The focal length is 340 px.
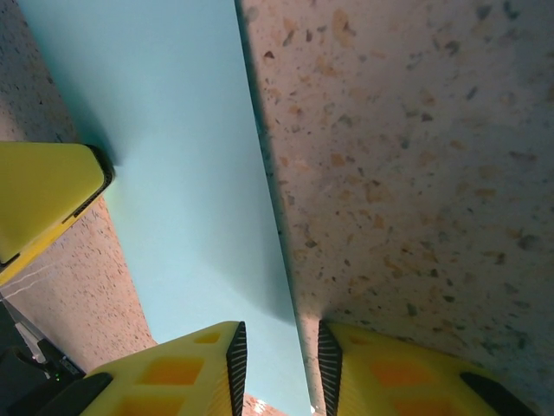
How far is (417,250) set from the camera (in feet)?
0.214

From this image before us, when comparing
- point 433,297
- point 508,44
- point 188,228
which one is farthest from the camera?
point 188,228

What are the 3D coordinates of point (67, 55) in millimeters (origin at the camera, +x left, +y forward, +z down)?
(72, 114, -53)

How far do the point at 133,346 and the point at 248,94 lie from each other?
0.647 ft

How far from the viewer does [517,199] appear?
0.169 ft

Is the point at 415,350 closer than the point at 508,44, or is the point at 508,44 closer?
the point at 508,44

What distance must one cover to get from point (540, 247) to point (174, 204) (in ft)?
0.316

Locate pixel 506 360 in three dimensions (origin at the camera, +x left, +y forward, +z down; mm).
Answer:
(-43, 63, 28)

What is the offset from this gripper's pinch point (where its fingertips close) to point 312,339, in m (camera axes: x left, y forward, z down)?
(-0.008, 0.004, 0.002)

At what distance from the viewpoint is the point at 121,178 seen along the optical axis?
127 mm

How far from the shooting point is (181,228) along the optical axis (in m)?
0.115

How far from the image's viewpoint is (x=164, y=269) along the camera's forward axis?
0.138m

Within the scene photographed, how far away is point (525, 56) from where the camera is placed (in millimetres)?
44

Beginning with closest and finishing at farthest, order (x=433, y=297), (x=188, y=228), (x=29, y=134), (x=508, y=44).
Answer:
(x=508, y=44) < (x=433, y=297) < (x=188, y=228) < (x=29, y=134)

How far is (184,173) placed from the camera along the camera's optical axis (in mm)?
101

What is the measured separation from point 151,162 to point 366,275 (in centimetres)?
7.6

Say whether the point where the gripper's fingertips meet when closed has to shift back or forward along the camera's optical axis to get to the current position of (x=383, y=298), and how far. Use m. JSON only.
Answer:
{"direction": "back", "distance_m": 0.018}

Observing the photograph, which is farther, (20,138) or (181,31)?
(20,138)

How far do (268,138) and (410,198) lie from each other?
0.109 ft

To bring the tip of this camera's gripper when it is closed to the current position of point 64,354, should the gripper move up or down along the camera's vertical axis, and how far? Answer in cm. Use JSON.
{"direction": "down", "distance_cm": 14.2}

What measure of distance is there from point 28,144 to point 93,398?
7.7 cm

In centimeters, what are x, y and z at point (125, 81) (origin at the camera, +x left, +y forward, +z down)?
(4.6, 10.0, -3.9)

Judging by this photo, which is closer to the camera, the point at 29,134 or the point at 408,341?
the point at 408,341

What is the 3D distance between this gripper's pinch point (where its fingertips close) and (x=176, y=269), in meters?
0.057

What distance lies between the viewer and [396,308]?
0.243 feet

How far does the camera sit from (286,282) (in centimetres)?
9.3
